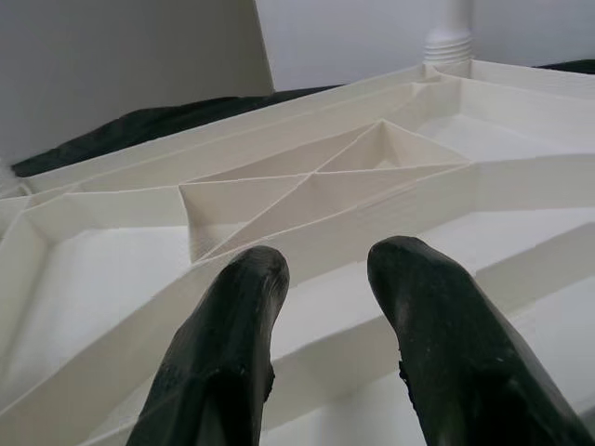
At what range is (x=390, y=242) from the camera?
0.321 feet

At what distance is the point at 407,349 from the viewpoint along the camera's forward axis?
0.076 m

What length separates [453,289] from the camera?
0.068m

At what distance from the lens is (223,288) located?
7.3 centimetres

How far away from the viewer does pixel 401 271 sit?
8.2cm

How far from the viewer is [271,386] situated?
8.1 cm

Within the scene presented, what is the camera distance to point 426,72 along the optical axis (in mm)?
351

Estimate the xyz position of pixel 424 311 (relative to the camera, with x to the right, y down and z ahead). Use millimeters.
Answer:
(24, 17, 69)

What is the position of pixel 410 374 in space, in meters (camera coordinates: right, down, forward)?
(0.022, 0.031, 0.074)

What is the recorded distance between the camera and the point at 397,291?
8.3 cm

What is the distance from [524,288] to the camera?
14.0cm

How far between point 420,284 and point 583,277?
0.384ft

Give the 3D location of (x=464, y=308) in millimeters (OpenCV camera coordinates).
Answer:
(29, 16, 64)
